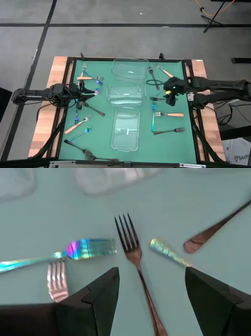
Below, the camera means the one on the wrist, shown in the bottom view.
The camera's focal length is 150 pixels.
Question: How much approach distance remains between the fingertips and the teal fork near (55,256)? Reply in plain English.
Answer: Looking down the gripper's axis, the fingertips are behind the teal fork near (55,256) by 10.1 cm.

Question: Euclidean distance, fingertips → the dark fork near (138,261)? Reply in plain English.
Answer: The distance separating the dark fork near (138,261) from the fingertips is 10.7 cm.

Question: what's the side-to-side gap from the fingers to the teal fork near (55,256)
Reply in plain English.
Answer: Compared with the fingertips, the teal fork near (55,256) sits off to the side by 12.7 cm left.

